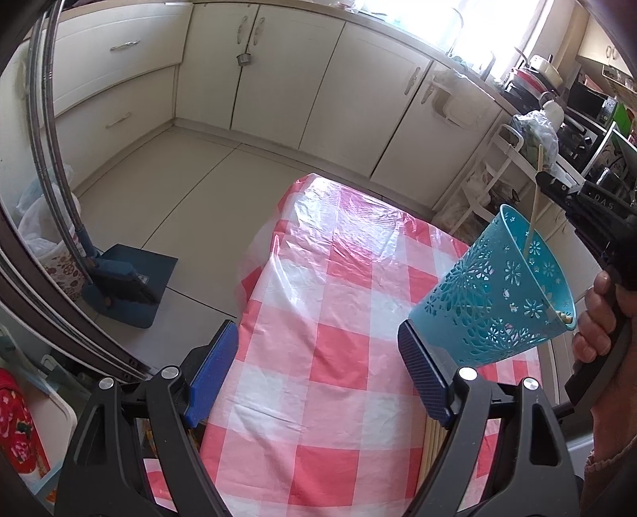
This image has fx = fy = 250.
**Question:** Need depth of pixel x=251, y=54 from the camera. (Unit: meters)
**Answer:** 0.738

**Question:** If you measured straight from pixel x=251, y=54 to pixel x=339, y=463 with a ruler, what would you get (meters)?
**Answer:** 1.219

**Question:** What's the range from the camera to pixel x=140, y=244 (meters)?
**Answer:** 0.635

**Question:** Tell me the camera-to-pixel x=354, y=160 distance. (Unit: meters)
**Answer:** 1.065

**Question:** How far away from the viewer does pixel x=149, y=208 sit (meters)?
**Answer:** 0.722

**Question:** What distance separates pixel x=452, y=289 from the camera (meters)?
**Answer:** 0.191

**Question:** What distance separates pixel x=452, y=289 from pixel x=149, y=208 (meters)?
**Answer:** 0.922

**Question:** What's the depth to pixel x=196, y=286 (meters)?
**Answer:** 0.635

